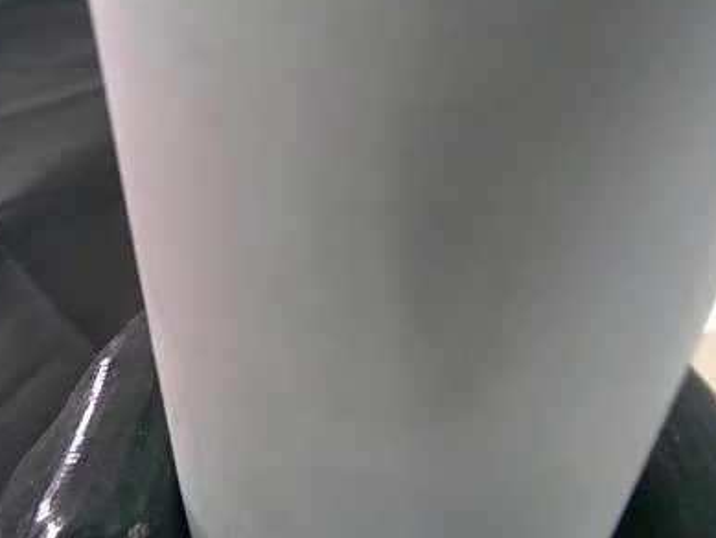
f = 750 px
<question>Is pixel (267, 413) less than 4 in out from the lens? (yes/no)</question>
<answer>yes</answer>
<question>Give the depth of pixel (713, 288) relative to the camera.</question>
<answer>about 2.2 in</answer>
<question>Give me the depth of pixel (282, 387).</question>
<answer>about 2.0 in</answer>
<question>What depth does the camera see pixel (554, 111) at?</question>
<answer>about 1.8 in</answer>
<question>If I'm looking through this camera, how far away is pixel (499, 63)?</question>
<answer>about 1.7 in</answer>
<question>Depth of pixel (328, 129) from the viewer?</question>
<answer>about 1.8 in</answer>
